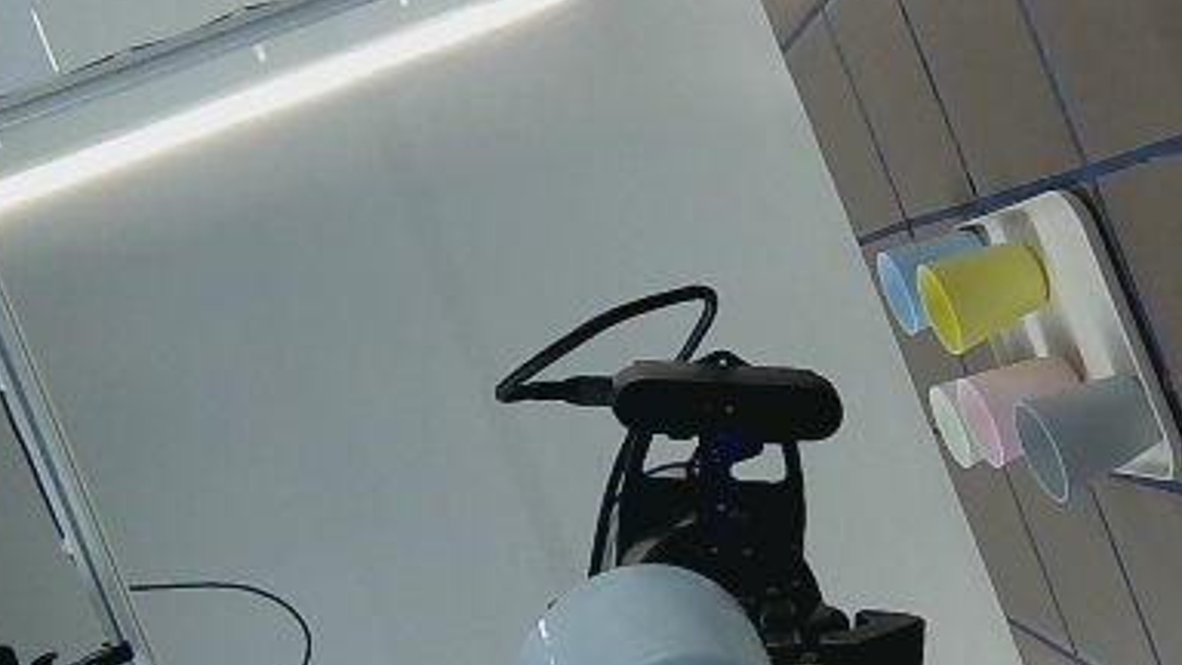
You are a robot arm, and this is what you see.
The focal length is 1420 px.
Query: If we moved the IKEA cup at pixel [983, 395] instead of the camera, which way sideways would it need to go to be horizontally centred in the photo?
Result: left
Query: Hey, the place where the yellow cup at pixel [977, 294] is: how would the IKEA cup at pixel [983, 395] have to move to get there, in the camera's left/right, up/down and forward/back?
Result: 0.6 cm left, 8.0 cm up and 0.9 cm back
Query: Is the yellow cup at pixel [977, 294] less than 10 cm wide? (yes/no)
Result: yes
